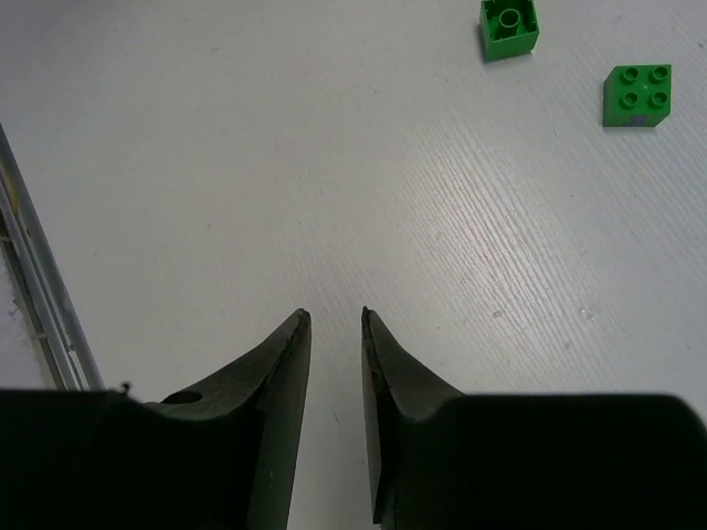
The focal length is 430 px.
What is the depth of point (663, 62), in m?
0.28
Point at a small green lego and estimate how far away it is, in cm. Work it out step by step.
Pixel: (636, 91)
Edge pixels: (637, 65), (637, 126)
Span in the image = 126 − 65 = 61 px
Actual span ≈ 3.6 cm
Depth = focal length × actual span / span in the image = 430 × 3.6 / 61 = 25.4 cm
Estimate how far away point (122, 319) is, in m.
0.34
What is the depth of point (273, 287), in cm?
31.6
